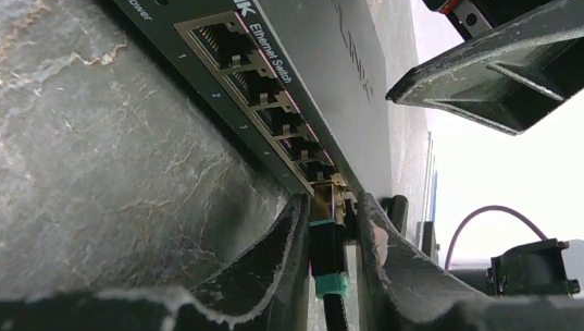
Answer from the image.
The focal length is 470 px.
Camera-to-point at [165, 109] range?
11.2 centimetres
How much farther away does the point at [561, 101] sit than the point at [272, 36]?
8.7 centimetres
How far away from the viewer does the point at [126, 12] sit?
9.2 centimetres
How far would I have to move to get from the point at [272, 36] to the point at [261, 253] in a straight line?
4.4 centimetres
Range to the point at [136, 69]?
10.4 centimetres
Which one is more in the foreground, the point at [536, 261] or the point at [261, 253]?
The point at [261, 253]
